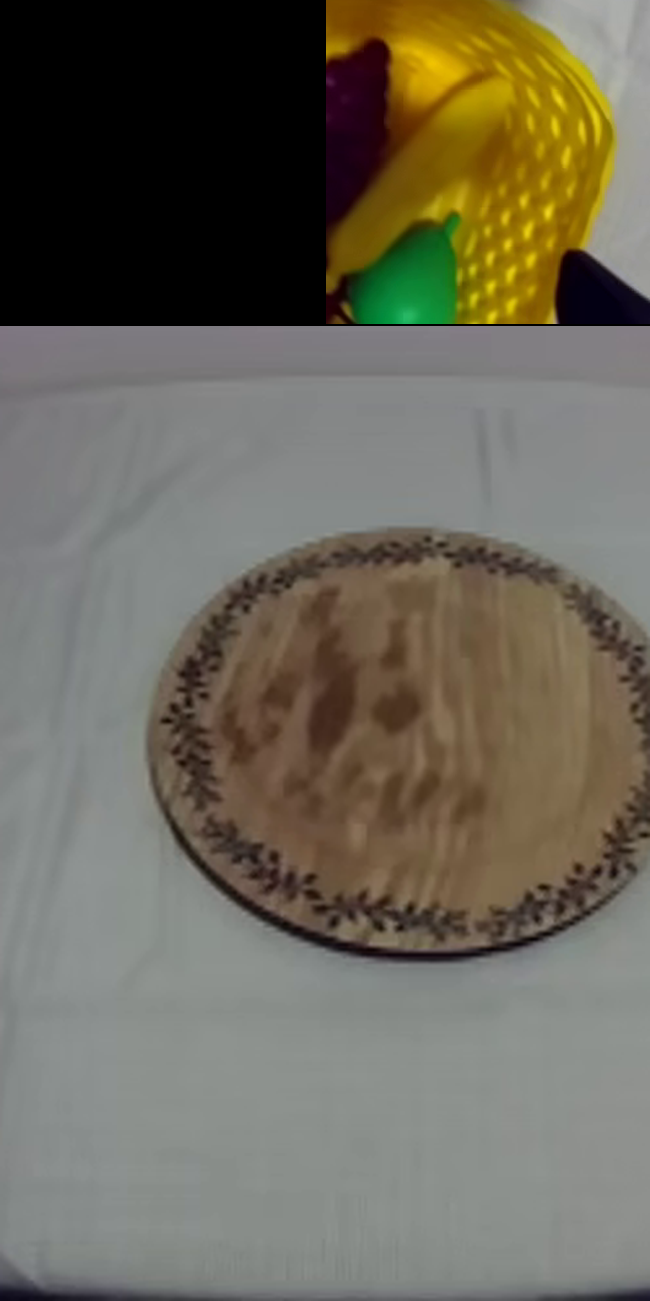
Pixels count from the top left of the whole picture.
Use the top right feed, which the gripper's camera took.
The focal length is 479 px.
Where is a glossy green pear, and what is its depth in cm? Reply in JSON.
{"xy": [407, 292], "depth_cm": 25.2}
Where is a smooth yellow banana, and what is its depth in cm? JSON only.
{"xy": [422, 167], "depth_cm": 26.3}
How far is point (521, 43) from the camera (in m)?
0.205
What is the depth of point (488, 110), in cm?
26.5
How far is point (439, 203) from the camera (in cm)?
28.9
